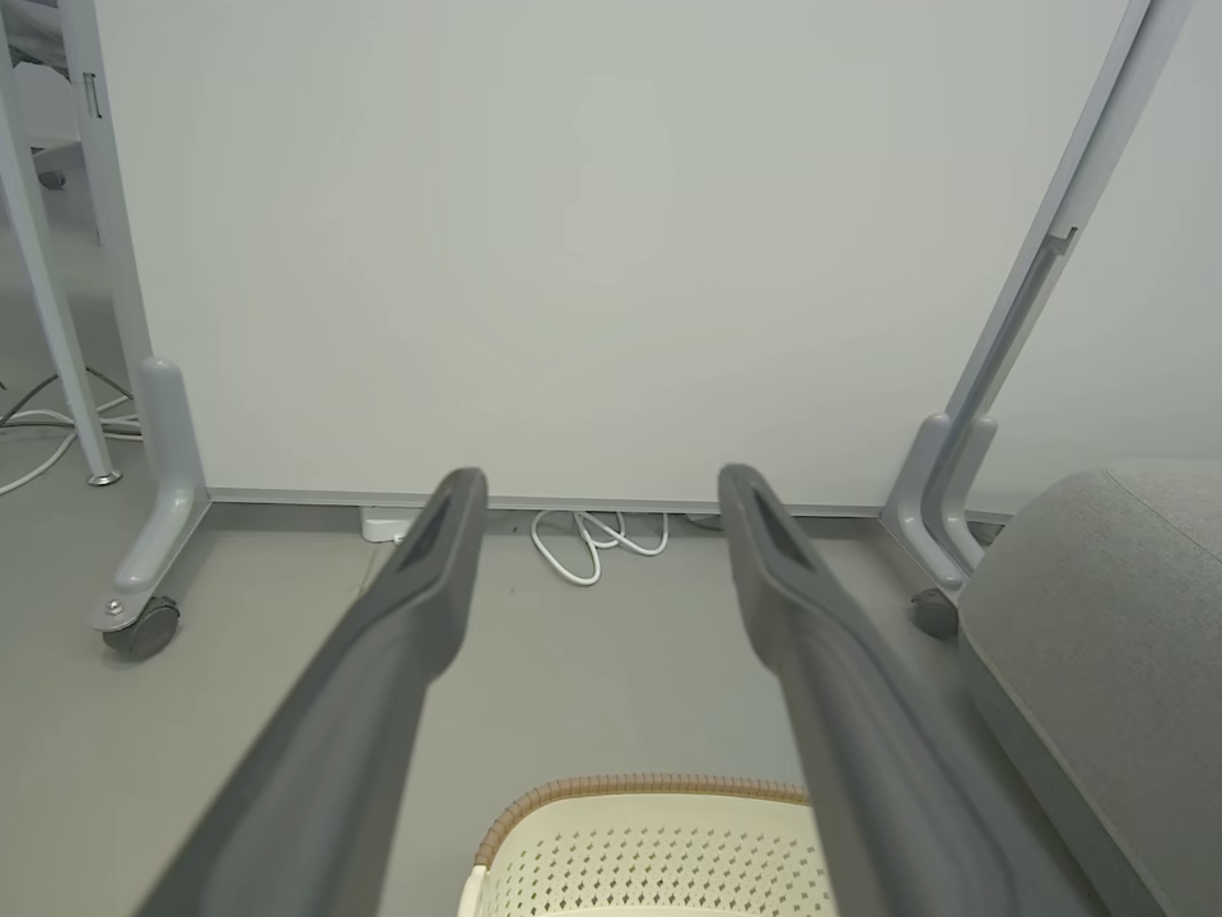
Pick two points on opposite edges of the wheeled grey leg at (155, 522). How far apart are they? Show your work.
Physical span ~ 28.1 cm
Edges: (129, 653), (184, 385)
Span in pixels = sqrt((184 - 129)**2 + (653 - 385)**2) = 274 px
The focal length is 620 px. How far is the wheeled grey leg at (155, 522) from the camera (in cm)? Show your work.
Distance = focal length * physical span / span in pixels = 620 * 28.1 / 274 = 63.6 cm
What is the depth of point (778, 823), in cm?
44.3
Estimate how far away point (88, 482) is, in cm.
82.1
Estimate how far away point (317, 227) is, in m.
0.604
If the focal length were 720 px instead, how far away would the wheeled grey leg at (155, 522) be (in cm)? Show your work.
Distance = focal length * physical span / span in pixels = 720 * 28.1 / 274 = 73.8 cm
